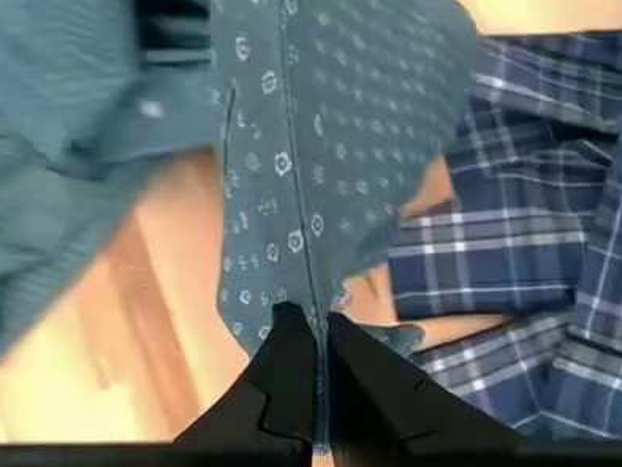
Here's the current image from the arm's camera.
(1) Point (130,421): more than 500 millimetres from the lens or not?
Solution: no
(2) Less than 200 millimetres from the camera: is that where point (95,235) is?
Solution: no
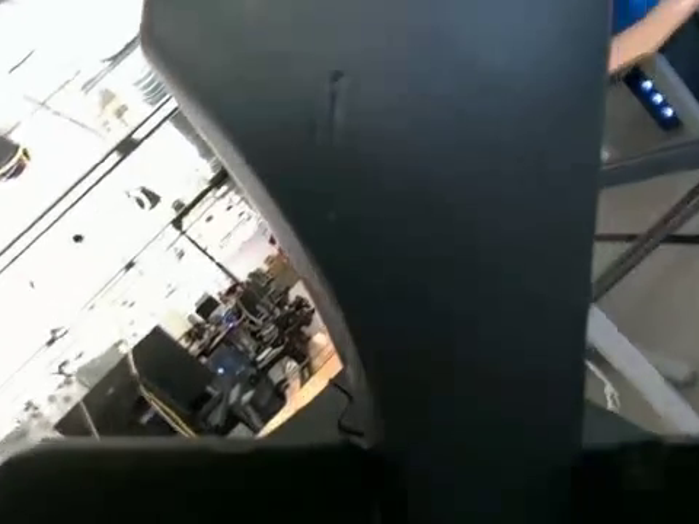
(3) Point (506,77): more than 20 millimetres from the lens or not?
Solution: yes
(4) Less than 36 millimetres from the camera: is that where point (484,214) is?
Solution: no
